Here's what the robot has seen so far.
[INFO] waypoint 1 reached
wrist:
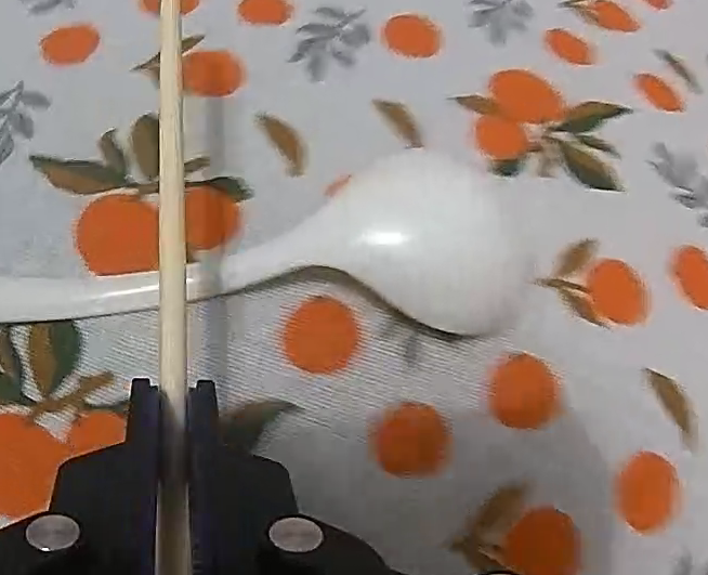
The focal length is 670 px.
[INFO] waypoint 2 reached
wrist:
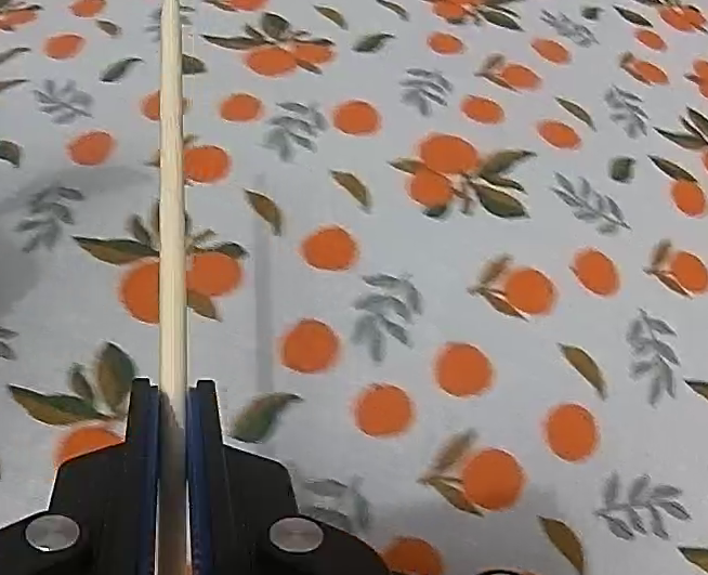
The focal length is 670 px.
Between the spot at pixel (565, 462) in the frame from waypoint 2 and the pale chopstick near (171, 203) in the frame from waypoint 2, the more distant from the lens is the spot at pixel (565, 462) in the frame from waypoint 2.
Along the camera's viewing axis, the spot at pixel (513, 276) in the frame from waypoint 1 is 181mm out.
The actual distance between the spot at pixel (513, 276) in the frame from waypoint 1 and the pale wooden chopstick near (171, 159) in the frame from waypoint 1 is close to 96mm.
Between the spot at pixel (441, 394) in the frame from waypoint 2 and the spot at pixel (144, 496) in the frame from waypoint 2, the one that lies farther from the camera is the spot at pixel (441, 394) in the frame from waypoint 2.
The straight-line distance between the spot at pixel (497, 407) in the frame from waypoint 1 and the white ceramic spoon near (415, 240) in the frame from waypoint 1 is 47mm.
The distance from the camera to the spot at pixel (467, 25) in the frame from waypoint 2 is 349mm.
